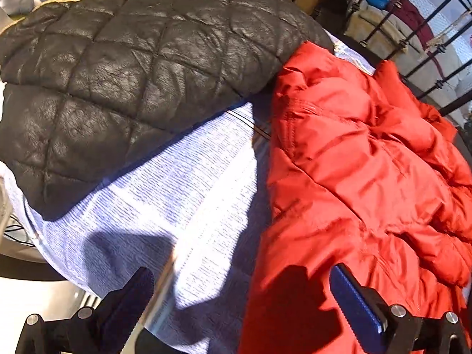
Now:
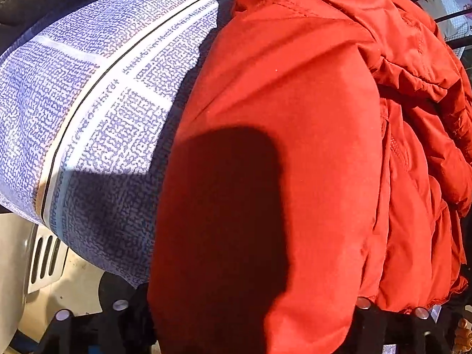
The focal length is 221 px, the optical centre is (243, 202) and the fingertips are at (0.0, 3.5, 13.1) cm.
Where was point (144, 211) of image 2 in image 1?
[215, 328]
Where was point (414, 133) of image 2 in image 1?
[407, 244]
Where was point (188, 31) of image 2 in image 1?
[236, 199]
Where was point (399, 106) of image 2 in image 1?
[390, 235]
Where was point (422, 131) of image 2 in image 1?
[413, 242]
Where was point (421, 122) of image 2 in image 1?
[411, 237]
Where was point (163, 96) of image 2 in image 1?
[224, 258]
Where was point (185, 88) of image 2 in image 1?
[238, 251]
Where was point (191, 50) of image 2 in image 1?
[240, 219]
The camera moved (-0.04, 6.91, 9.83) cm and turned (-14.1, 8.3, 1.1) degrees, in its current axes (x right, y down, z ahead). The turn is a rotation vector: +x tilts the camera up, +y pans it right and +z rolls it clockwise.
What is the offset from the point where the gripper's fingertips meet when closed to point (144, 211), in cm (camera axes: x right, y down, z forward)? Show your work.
Same point in image 1: (215, 328)
Lens distortion: too large to triangulate
Depth ≈ 11.2 cm
Right of the camera ≈ -5.4 cm
Down from the camera ≈ 0.4 cm
Offset = (right, down, depth) − fingertips = (-5.4, 0.4, 11.2) − (0.0, 3.5, 13.1) = (-5.4, -3.1, -1.9) cm
Would closing now pinch that exact spot? no
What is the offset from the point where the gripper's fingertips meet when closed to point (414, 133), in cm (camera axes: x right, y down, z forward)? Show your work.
Same point in image 1: (407, 244)
Lens distortion: too large to triangulate
Depth ≈ 18.8 cm
Right of the camera ≈ 19.8 cm
Down from the camera ≈ -8.0 cm
Offset = (right, down, depth) − fingertips = (19.8, -8.0, 18.8) − (0.0, 3.5, 13.1) = (19.8, -11.5, 5.7) cm
Would closing now pinch that exact spot? no
